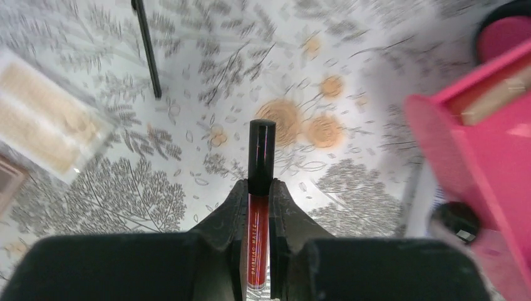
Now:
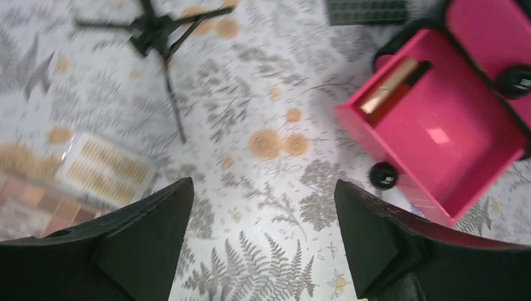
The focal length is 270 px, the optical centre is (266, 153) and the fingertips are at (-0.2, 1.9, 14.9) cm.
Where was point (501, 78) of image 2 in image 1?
out of view
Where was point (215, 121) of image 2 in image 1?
[212, 72]
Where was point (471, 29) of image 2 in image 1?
out of view
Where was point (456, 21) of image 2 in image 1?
out of view
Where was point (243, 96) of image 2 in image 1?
[262, 42]
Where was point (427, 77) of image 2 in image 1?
out of view
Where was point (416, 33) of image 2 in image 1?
out of view
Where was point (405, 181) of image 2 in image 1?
[493, 242]
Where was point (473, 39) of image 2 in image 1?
out of view
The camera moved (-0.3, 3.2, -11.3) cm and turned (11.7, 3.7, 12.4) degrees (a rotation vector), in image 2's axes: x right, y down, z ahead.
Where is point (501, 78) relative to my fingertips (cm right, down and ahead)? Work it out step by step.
Same point in image 1: out of view, so can't triangulate
Estimated depth ≈ 23.7 cm
Right of the camera ≈ 20.9 cm
Down from the camera ≈ -6.7 cm
From the fingertips = (right, down, depth) - fingertips = (20.9, -6.7, 23.7) - (-0.2, 1.9, 14.9) = (21.1, -8.6, 8.8) cm
If I closed now, would that point be between the fingertips? no
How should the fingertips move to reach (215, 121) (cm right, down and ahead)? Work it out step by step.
Same point in image 1: (212, 72)
Lens distortion: small
Corrected for the turn = (212, 72) rotated by (-11.7, -3.7, -12.4) degrees = (186, 143)
Parallax in x = 186 - 215 = -29 px
Pixels from centre = 186 - 266 = -80 px
Depth = (focal length * move right - pixels from centre * move ahead) / parallax = (270 * (-0.3) - (-80) * (-11.3)) / (-29) = (-81 - 904) / (-29) = -985 / (-29) = 34.0 cm
Right of the camera = (x - centre x) * depth / focal length = (215 - 266) * 34.0 / 270 = -6.4 cm
Down from the camera = (y - centre y) * depth / focal length = (121 - 153) * 34.0 / 270 = -4.0 cm
From the fingertips = (right, down, depth) - fingertips = (-6.4, -4.0, 34.0) - (-0.2, 1.9, 14.9) = (-6.2, -5.9, 19.1) cm
If I closed now, would that point be between the fingertips? no
